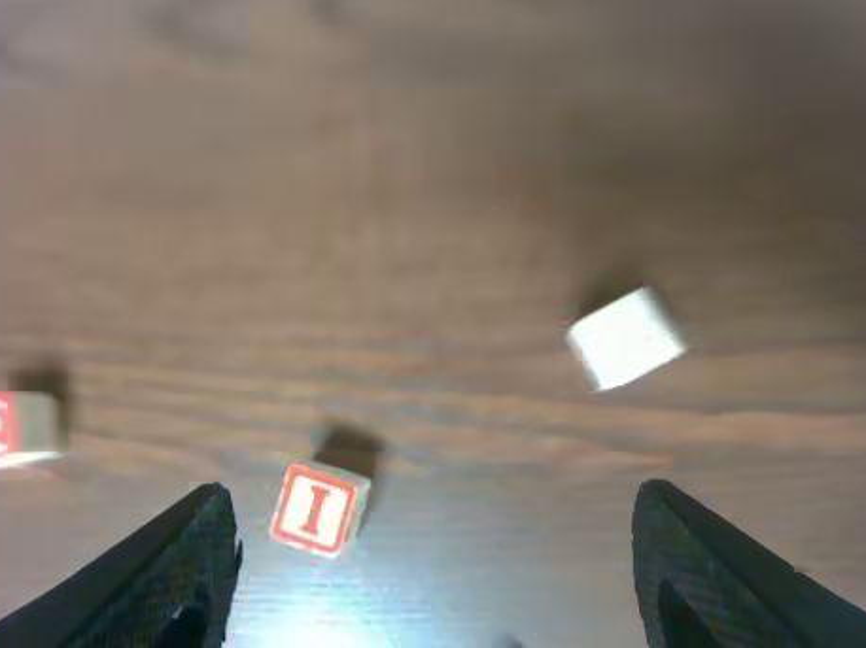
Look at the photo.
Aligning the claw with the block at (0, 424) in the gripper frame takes 18.9cm left and 8.9cm down.
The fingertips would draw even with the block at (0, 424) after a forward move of 15.0cm.
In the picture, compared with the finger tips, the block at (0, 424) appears higher.
